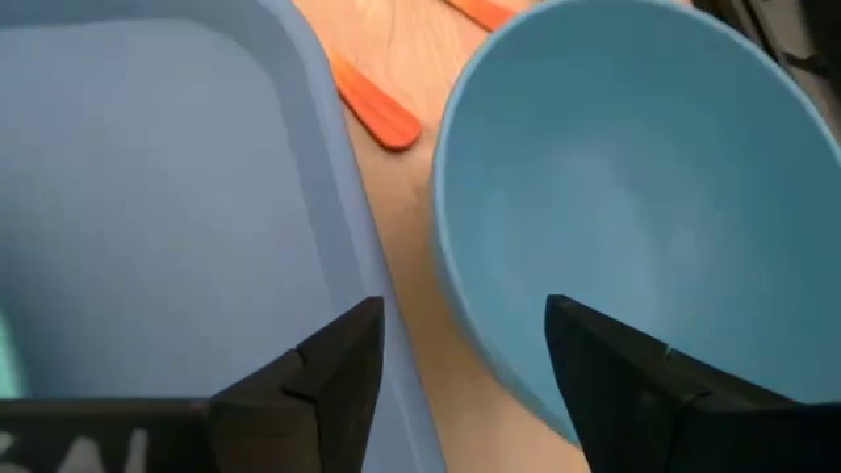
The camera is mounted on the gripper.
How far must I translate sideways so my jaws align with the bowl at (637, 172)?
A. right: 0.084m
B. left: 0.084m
A
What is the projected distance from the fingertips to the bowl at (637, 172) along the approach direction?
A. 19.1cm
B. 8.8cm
B
